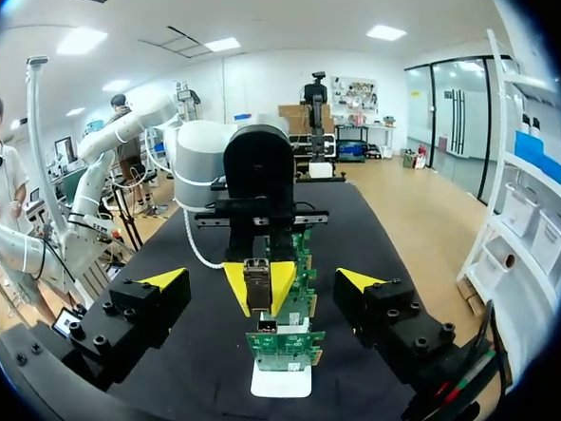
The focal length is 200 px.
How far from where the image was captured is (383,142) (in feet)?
12.909

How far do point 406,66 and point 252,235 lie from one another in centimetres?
524.5

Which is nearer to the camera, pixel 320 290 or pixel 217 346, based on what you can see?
pixel 217 346

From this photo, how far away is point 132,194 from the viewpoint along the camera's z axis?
2.699 m

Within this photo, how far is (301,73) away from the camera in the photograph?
11.016 feet

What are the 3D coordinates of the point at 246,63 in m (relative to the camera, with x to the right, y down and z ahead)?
(-0.663, -3.022, 3.267)

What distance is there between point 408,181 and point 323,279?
3.047 metres

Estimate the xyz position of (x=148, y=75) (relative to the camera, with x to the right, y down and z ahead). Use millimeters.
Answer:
(-3176, -3270, 3246)

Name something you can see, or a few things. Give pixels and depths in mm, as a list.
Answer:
- module (257, 277): 109 mm

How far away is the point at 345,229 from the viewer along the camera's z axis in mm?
521

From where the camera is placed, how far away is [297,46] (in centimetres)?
306.7

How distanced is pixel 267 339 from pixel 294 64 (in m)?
4.382

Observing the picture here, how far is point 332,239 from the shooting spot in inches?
19.34

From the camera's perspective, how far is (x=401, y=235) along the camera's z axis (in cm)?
161.1

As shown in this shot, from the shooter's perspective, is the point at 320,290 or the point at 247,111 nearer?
the point at 320,290

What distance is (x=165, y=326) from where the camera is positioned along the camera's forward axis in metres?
0.068

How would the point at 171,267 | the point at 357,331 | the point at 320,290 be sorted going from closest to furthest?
the point at 357,331 < the point at 320,290 < the point at 171,267

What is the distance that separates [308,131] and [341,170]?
0.972 m
